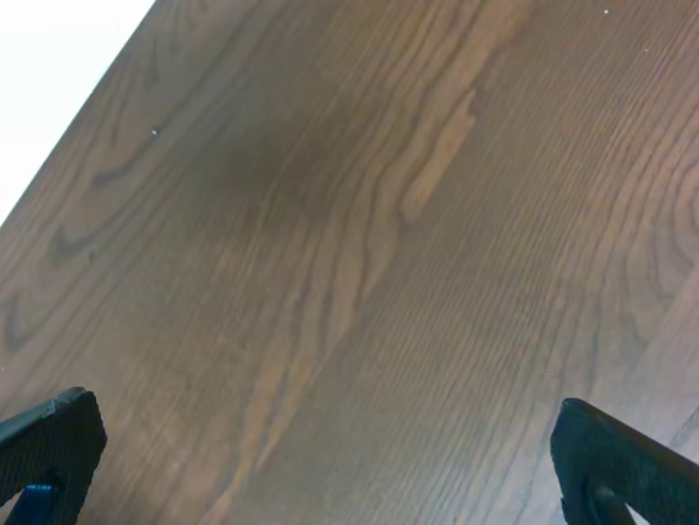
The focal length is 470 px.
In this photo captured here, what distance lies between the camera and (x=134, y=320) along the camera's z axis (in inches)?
15.94

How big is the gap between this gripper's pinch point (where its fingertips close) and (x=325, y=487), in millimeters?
283

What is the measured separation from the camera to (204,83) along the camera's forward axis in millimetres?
444

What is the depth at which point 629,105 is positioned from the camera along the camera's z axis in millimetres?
364

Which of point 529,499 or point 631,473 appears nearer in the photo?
point 631,473

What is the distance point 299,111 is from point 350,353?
216mm

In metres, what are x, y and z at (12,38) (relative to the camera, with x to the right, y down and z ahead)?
(-0.283, -0.188, 0.375)

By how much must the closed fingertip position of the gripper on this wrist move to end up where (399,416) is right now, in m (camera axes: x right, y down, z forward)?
(0.042, 0.077, 0.252)

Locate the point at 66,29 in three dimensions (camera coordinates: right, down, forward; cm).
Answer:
(-26.0, -21.3, 41.4)

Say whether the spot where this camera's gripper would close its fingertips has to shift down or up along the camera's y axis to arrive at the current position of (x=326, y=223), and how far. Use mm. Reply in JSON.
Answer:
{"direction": "up", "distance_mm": 66}

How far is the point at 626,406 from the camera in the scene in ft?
1.06

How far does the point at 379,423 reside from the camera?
0.35 metres

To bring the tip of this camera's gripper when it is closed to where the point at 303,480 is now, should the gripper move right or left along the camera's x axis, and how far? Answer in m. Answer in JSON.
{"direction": "left", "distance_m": 0.028}

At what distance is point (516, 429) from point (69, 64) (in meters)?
0.50

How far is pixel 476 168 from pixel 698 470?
0.33 m

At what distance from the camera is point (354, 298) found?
1.220ft

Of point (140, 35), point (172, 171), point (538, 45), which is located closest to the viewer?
point (538, 45)

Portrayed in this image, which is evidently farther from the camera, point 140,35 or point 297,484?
point 140,35

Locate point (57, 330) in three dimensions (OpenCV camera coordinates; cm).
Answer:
(-26.9, 6.3, 41.8)

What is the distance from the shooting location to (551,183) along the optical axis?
0.36m

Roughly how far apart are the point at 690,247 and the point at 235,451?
1.181 feet

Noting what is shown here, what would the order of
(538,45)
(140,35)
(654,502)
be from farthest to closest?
(140,35) → (538,45) → (654,502)

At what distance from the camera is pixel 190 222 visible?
415 millimetres

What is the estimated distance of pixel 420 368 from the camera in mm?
352

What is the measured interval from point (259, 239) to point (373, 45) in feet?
0.65

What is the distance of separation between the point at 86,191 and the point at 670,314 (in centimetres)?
49.7

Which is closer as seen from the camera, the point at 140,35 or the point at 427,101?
the point at 427,101
